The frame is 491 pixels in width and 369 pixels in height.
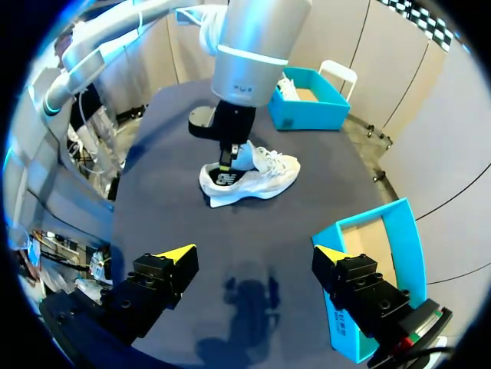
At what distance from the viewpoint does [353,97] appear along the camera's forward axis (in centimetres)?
159.5

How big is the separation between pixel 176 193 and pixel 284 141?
0.41 meters

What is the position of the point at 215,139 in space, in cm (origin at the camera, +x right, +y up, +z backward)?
(-7.1, 8.7, -26.6)

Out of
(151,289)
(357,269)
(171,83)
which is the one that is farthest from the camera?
(171,83)

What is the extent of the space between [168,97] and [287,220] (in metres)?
0.90

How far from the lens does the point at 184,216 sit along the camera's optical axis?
1.397ft

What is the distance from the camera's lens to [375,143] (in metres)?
1.76

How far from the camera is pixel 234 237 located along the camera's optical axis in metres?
0.41

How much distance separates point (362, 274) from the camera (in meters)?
0.07

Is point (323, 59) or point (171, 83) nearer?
point (323, 59)

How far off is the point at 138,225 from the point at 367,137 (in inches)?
100.11

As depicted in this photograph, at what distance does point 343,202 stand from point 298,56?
1857mm

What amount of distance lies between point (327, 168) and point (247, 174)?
313mm

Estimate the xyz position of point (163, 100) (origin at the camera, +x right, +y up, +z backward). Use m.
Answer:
(-0.518, 0.494, -0.701)

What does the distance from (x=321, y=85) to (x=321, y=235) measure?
718 mm

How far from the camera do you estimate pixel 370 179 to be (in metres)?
0.52

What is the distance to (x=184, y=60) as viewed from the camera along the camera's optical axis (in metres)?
1.32

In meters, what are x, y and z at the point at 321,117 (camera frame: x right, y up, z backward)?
(0.254, 0.281, -0.552)

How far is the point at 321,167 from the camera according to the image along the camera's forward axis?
52.7 cm

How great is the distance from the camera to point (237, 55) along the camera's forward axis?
5.39 inches

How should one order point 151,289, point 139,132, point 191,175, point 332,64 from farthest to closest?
point 332,64 → point 139,132 → point 191,175 → point 151,289

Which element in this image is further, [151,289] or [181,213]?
[181,213]

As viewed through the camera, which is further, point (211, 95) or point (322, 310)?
point (211, 95)
